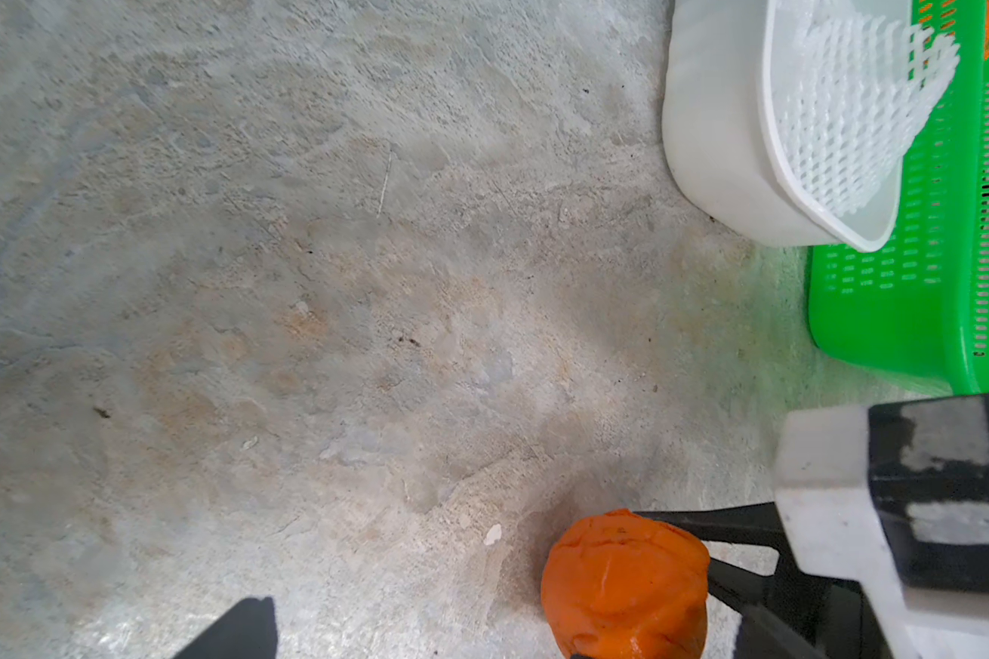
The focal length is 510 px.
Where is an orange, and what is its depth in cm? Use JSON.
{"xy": [625, 576], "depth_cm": 18.6}
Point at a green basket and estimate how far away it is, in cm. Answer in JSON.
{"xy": [937, 312], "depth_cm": 28.7}
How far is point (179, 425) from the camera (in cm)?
14.3
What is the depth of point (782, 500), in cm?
14.5
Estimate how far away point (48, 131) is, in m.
0.127
